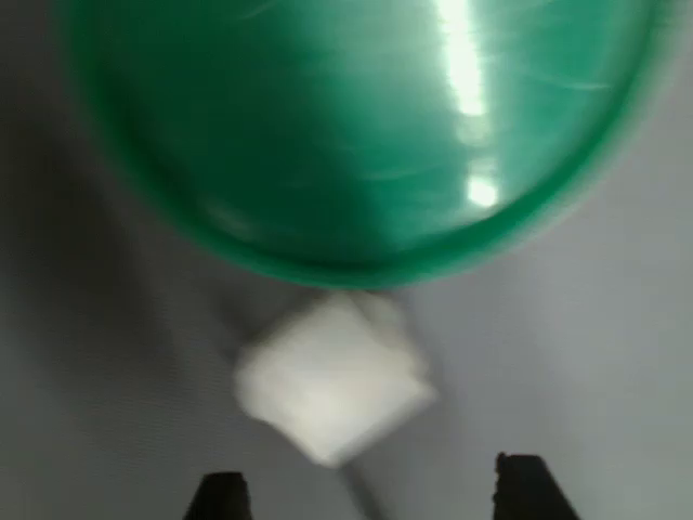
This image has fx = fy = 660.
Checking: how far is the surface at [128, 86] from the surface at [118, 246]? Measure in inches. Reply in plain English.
Measured in 3D, the distance from the surface at [128, 86] to the surface at [118, 246] is 1.1 inches.

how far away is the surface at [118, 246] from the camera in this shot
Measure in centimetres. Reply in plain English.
The depth of the surface at [118, 246] is 11.4 centimetres.

